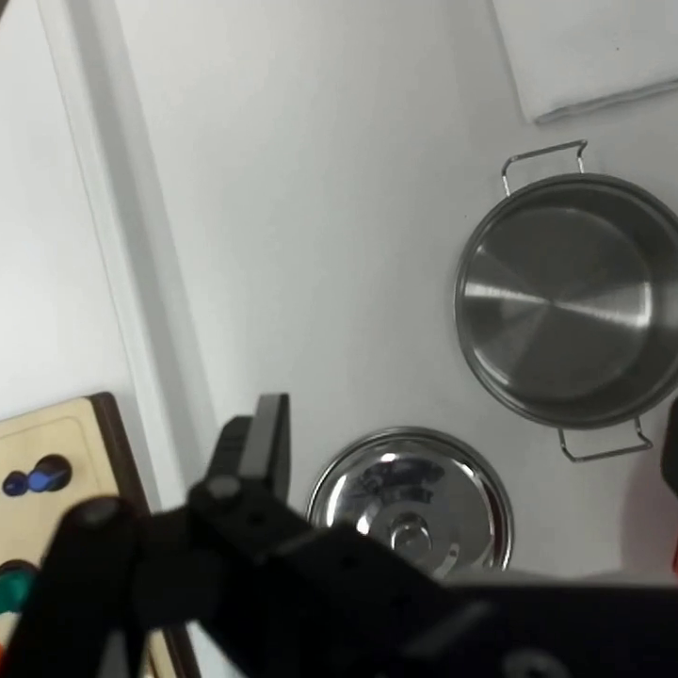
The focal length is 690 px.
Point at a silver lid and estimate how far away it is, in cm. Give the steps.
Position in the image: (408, 486)
Opposite edges: (334, 459), (512, 535)
Size in pixels = sqrt((512 - 334)^2 + (535 - 459)^2) = 194 px
Real size: about 8.7 cm
Depth = focal length * real size / size in pixels = 690 * 8.7 / 194 = 30.9 cm
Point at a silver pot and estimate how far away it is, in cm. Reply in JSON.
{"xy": [580, 295], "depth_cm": 30.4}
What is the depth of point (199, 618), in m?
0.114
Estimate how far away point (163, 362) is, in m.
0.301
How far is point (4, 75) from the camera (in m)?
0.320
